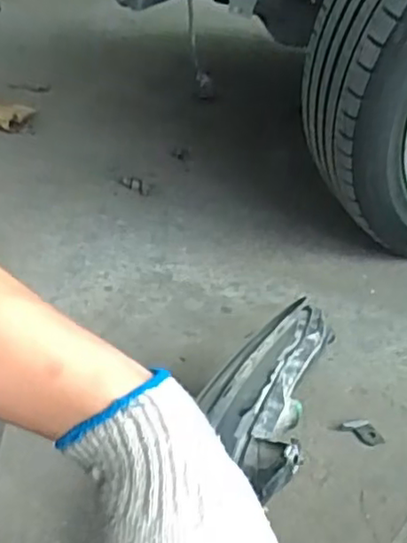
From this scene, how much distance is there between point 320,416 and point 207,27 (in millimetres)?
1073

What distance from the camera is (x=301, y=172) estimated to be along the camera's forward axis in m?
1.397

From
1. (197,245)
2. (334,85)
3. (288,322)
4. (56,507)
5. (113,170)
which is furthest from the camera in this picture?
(113,170)

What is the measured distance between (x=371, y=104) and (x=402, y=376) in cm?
41.1

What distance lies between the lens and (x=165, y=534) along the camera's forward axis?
23.7 centimetres

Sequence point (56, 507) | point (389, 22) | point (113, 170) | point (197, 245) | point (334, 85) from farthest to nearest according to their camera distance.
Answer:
point (113, 170), point (197, 245), point (334, 85), point (389, 22), point (56, 507)

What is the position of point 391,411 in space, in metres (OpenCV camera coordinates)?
(0.276, 0.203, 0.934)

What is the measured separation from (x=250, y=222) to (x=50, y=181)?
46.7 cm

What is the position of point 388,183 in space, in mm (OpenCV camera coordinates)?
(301, -139, 1096)

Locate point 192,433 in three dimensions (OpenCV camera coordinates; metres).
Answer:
(-0.004, 0.066, 0.265)

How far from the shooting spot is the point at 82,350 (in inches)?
10.33

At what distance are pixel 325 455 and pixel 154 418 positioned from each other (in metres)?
0.649

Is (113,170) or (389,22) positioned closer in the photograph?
(389,22)

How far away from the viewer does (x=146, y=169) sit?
1.568 meters

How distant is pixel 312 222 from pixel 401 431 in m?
0.581

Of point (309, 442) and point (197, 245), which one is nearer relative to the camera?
point (309, 442)

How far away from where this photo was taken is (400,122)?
106.2 cm

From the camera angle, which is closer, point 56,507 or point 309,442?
point 56,507

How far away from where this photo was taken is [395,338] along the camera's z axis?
1.081 metres

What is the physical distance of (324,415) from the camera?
908 millimetres

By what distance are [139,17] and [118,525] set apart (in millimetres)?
2382

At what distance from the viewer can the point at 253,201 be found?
57.13 inches

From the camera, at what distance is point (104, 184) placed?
1.516 m
